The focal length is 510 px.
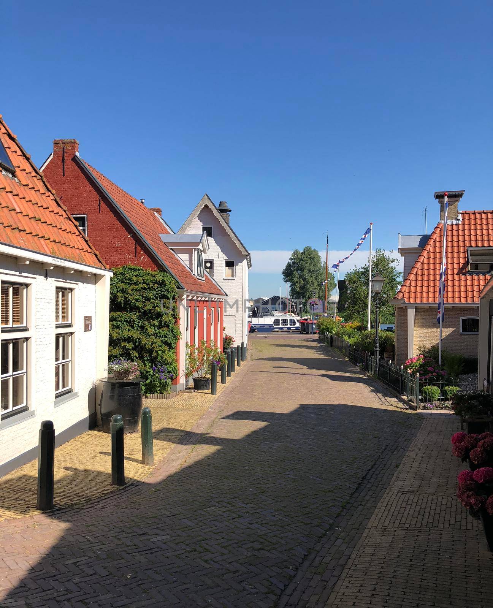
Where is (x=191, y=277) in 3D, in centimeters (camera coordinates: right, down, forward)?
(-199, -95, 1838)

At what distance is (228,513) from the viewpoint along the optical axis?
240 inches

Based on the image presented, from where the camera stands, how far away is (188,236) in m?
19.1

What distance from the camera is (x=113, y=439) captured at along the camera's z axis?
712cm

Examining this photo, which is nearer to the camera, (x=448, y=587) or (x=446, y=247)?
(x=448, y=587)

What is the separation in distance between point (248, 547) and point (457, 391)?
32.0 ft

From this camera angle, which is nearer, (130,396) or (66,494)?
(66,494)

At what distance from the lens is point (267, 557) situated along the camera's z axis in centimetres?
504

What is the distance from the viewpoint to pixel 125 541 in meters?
5.28

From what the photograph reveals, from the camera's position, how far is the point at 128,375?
10844mm

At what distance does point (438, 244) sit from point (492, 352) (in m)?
11.6

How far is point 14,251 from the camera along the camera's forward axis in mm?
6957

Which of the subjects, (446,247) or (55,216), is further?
(446,247)

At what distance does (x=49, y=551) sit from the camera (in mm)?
4984

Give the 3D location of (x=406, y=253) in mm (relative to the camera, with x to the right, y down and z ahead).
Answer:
(6864, -2160, 22000)

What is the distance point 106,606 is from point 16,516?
2339 mm

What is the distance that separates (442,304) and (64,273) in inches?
479

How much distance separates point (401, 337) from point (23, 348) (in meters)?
15.9

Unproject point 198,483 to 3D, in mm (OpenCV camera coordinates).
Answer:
(-682, 2533, 7250)

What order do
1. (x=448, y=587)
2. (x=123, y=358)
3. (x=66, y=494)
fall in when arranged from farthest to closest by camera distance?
(x=123, y=358) → (x=66, y=494) → (x=448, y=587)

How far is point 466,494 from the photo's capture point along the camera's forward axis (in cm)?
469

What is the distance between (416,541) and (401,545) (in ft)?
0.65

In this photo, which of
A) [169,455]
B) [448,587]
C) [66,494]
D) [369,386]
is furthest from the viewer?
[369,386]
